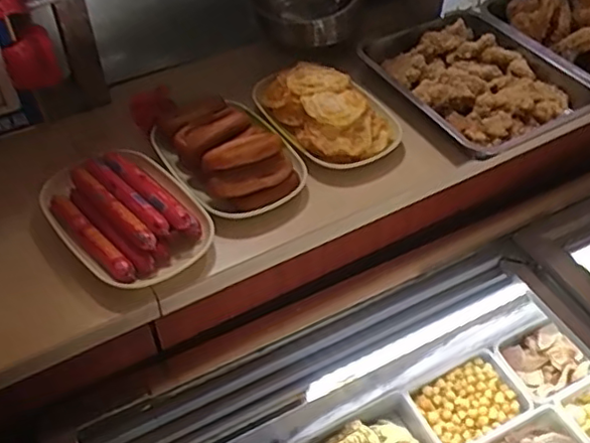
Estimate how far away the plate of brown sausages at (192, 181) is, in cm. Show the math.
Edges: (156, 126), (248, 218)
Physical size ≈ 15.9 cm
Apparent size = sqrt((248 - 156)^2 + (218 - 126)^2) = 130 px
Focal length ≈ 630 px
Depth = focal length * physical size / apparent size = 630 * 15.9 / 130 = 77.1 cm
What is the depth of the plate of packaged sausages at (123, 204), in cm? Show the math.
Edges: (71, 166), (180, 273)
Physical size ≈ 17.3 cm
Apparent size = sqrt((180 - 71)^2 + (273 - 166)^2) = 153 px
Depth = focal length * physical size / apparent size = 630 * 17.3 / 153 = 71.2 cm
